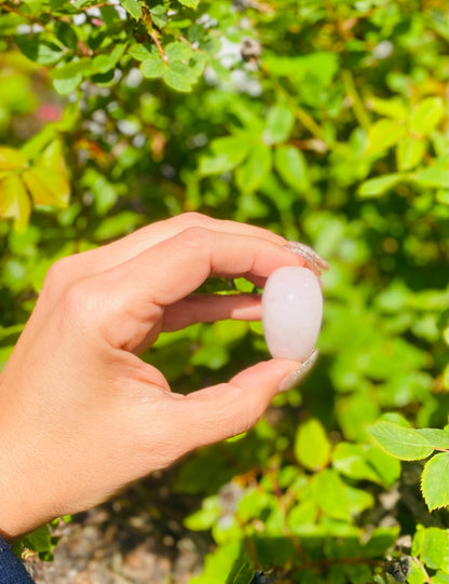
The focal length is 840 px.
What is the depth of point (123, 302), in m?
0.29
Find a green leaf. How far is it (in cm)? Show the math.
Position in the image: (400, 440)
Opposite edges: (368, 429), (431, 453)
Size in the image = sqrt((431 - 368)^2 + (453 - 429)^2) = 67 px
Actual size ≈ 2.4 cm
Depth = focal length * actual size / size in the image = 840 * 2.4 / 67 = 30.1 cm
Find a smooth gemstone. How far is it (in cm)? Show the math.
Position in the image: (291, 312)
Opposite edges: (290, 358), (294, 268)
Size in the image = sqrt((294 - 290)^2 + (358 - 268)^2) = 90 px
Actual size ≈ 3.4 cm
Depth = focal length * actual size / size in the image = 840 * 3.4 / 90 = 31.7 cm
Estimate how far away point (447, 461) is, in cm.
29.5
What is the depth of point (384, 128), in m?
0.38
